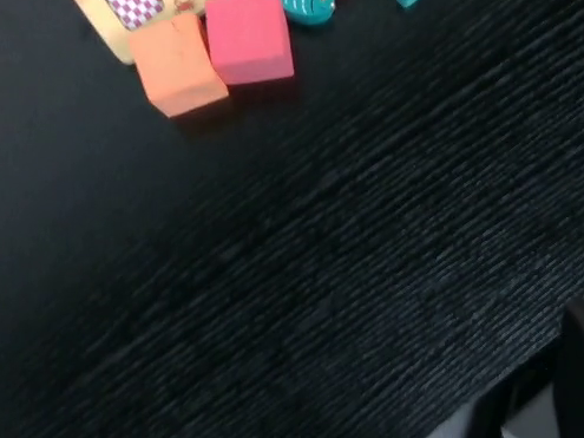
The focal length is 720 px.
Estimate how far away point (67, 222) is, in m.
0.370
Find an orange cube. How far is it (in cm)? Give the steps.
Position in the image: (177, 65)
Endpoints: (161, 22), (193, 109)
Apparent span = sqrt((193 - 161)^2 + (109 - 22)^2) = 93 px
Actual span: about 4.7 cm
Depth = focal length * actual span / apparent span = 720 * 4.7 / 93 = 36.4 cm
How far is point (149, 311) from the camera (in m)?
0.357
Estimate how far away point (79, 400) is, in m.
0.349
